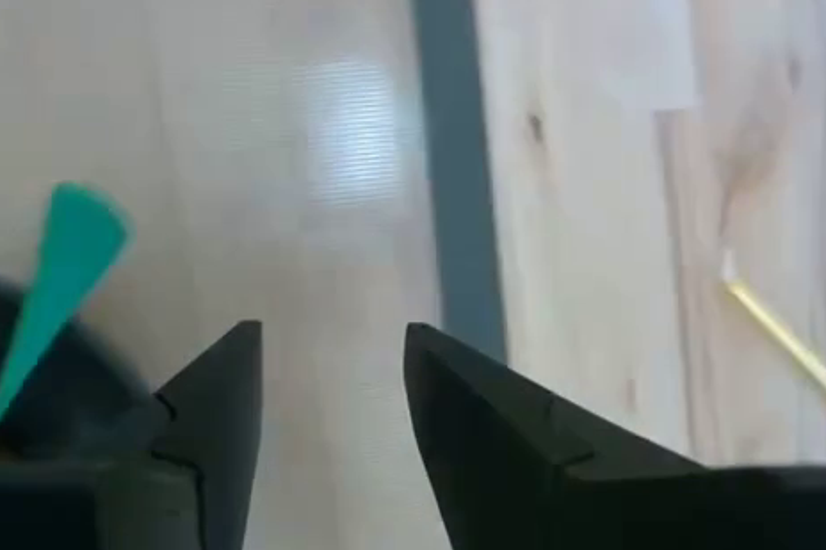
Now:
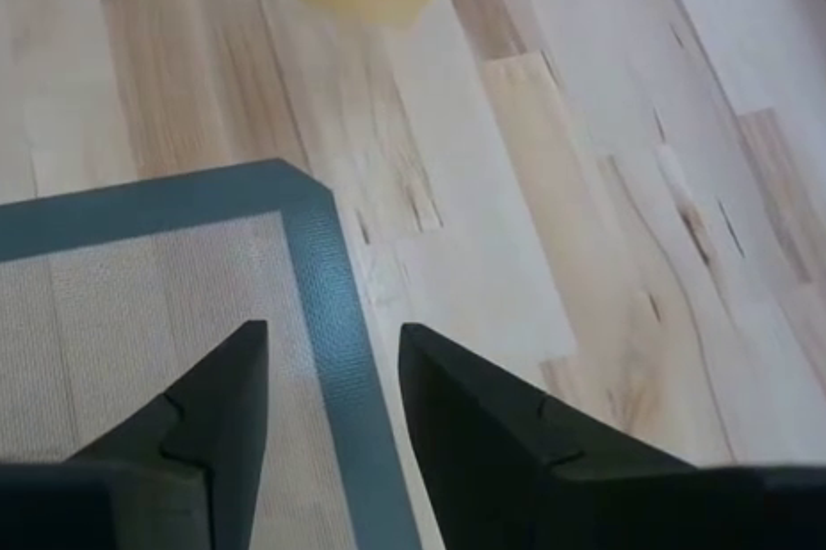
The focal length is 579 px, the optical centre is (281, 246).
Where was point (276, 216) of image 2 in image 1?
out of view
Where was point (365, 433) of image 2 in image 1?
[460, 158]
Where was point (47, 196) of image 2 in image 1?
out of view
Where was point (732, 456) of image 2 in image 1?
[824, 237]
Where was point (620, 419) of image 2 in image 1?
[721, 181]
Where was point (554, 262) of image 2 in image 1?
[695, 7]
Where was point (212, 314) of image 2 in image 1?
[313, 7]
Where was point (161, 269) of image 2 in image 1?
out of view
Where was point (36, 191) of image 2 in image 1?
out of view
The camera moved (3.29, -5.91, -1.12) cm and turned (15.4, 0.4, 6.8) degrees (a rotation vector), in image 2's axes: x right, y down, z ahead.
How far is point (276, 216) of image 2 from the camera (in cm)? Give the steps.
In image 1: out of view, so can't triangulate
Depth: about 26.0 cm
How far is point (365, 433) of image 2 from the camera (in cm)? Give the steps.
In image 1: (460, 158)
Lens distortion: small
Corrected for the turn = (460, 158) rotated by (-15.4, -0.4, -6.8) degrees = (452, 294)
Disparity in y = 294 - 433 = -139 px
Pixels from centre = 294 - 246 = 48 px
Depth = (focal length * move down - pixels from centre * move ahead) / disparity = (579 * (-5.91) - 48 * (-1.12)) / (-139) = (-3421.89 - (-53.76)) / (-139) = -3368.13 / (-139) = 24.2 cm
